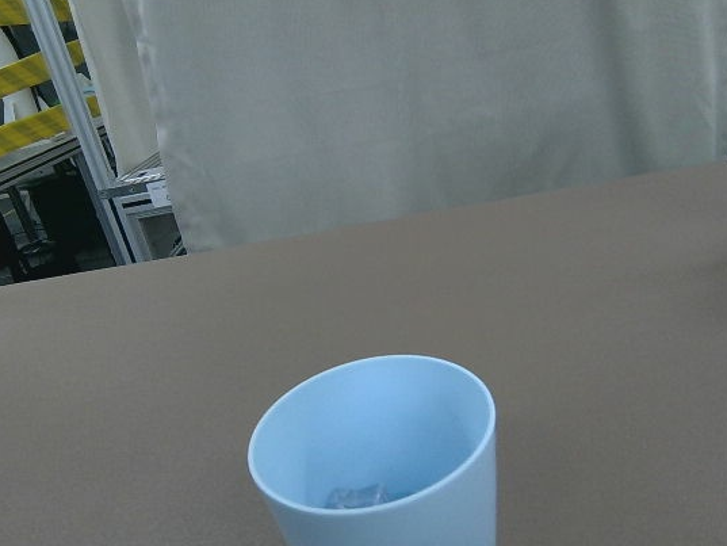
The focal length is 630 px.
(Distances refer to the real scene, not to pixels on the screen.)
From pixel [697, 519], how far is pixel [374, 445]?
12.5 centimetres
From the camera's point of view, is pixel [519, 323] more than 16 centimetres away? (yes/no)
yes
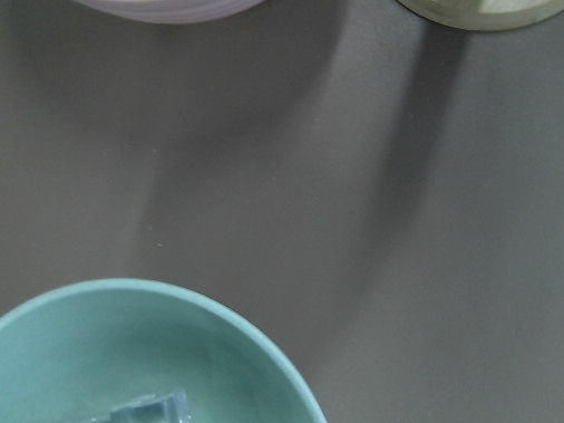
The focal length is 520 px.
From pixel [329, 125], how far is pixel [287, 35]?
5.7 centimetres
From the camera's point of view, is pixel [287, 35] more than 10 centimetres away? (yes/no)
yes
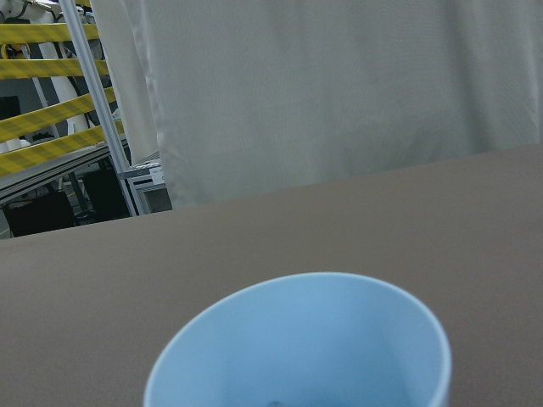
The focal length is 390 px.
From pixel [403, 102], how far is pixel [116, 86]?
86.0 centimetres
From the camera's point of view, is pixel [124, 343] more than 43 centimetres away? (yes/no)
no
